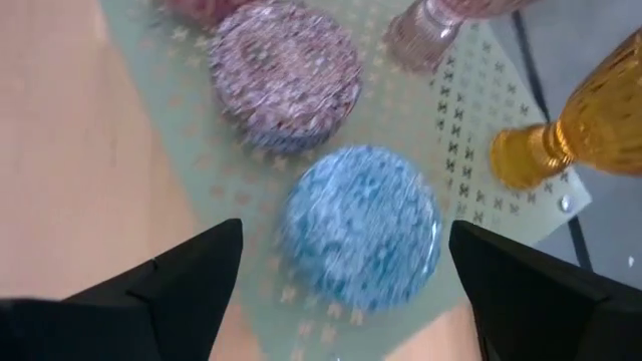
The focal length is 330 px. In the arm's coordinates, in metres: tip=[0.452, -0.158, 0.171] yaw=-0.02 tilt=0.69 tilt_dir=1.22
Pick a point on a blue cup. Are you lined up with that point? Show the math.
Blue cup: at (362, 226)
Spot straight below the gripper: (346, 235)
Offset right in the image ≈ 0.006 m
Offset up in the image ≈ 0.003 m
Image right, in the arm's axes = (cos(yaw), sin(yaw)) = (cos(-0.02), sin(-0.02)) = (1.000, -0.020)
Image up, in the arm's axes = (-sin(yaw), cos(yaw)) = (0.020, 1.000)
Move = offset right · image right + offset up · image up = 0.006 · (1.000, -0.020) + 0.003 · (0.020, 1.000) = (0.006, 0.003) m
Target = tip + move = (0.452, -0.158) + (0.006, 0.003) = (0.458, -0.155) m
Distance to move = √(0.006² + 0.003²) = 0.007 m
Lined up (within 0.02 m)? 0.007 < 0.02, so yes
